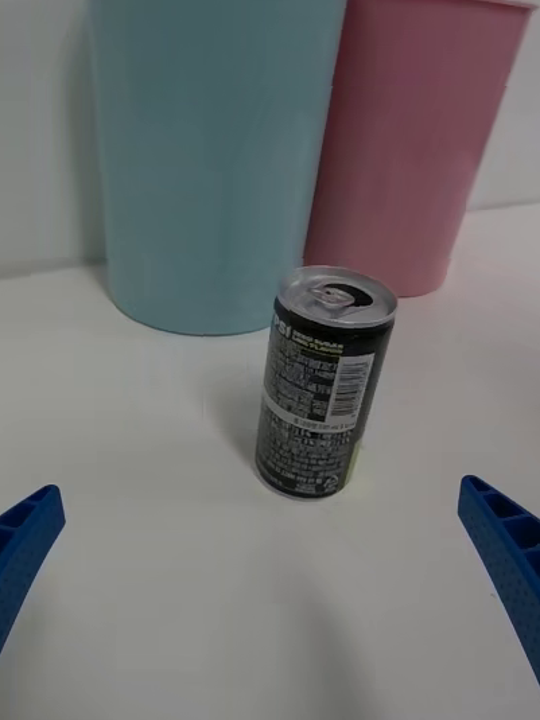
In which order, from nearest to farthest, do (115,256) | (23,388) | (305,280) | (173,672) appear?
(173,672) < (305,280) < (23,388) < (115,256)

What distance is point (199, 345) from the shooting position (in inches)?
14.58

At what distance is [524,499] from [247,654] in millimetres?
163

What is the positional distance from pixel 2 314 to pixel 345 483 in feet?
0.889

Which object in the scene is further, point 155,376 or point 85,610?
point 155,376

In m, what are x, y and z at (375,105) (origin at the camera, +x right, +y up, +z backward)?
(0.075, 0.181, -0.370)

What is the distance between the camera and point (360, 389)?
0.227 metres

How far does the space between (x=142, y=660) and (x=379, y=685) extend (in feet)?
0.276

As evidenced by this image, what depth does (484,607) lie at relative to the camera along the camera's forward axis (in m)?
0.217

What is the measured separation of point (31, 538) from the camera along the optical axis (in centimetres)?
13.2

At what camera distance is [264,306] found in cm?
37.9

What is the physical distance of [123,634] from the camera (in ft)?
0.641

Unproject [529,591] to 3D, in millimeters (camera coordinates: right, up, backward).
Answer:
(52, -47, -107)

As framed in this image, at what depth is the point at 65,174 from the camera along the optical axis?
0.401 metres

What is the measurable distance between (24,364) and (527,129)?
64.5cm

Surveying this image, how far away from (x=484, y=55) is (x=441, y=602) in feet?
1.134

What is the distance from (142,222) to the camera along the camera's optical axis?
0.335 metres

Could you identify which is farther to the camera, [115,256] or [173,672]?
[115,256]

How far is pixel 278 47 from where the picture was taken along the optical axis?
0.280m

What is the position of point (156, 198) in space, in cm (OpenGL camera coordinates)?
(-6.9, 9.9, -32.2)

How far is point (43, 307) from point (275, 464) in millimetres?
232

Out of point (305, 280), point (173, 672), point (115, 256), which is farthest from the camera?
point (115, 256)

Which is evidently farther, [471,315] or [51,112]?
[471,315]
